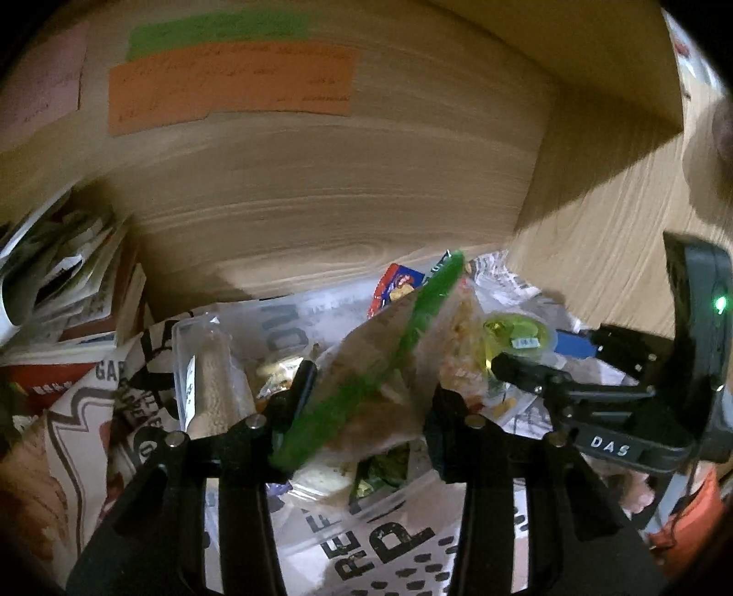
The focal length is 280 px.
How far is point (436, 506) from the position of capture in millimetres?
154

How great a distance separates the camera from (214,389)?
0.118 metres

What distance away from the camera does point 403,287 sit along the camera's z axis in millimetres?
224

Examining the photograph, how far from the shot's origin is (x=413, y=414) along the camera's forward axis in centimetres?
8.9

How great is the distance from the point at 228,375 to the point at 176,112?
194 millimetres

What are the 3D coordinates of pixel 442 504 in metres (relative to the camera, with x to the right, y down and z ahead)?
(0.055, 0.148, 0.155)

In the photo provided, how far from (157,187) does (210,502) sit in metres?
0.224

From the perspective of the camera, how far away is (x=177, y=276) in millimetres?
225

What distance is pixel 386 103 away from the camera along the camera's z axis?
0.215 m

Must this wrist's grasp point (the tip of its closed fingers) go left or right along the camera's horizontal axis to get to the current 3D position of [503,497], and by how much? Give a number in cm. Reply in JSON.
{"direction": "right", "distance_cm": 3.2}

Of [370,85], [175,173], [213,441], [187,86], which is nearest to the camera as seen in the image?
[213,441]

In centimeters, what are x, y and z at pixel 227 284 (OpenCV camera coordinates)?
(-13.9, -1.2, 25.9)

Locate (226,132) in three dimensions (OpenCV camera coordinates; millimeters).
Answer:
(-109, -129, 174)

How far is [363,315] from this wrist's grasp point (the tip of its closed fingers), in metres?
0.186

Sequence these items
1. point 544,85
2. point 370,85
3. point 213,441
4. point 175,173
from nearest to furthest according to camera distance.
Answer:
point 213,441 → point 175,173 → point 370,85 → point 544,85

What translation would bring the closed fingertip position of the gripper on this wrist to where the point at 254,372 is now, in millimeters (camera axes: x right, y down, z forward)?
(-67, 11, 26)

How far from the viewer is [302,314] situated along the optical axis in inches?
11.71

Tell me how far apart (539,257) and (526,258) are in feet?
0.089

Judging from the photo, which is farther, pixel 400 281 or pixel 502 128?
pixel 502 128

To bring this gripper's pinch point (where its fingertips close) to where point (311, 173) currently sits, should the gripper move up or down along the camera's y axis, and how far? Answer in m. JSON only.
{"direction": "up", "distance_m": 0.145}

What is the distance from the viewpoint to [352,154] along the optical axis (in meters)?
0.237

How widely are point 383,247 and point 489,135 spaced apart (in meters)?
0.199

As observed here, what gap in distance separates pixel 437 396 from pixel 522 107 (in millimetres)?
385

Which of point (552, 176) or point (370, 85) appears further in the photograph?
point (552, 176)

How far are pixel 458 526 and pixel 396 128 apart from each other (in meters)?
0.338

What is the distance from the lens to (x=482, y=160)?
0.998 ft

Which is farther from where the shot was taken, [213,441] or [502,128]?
[502,128]
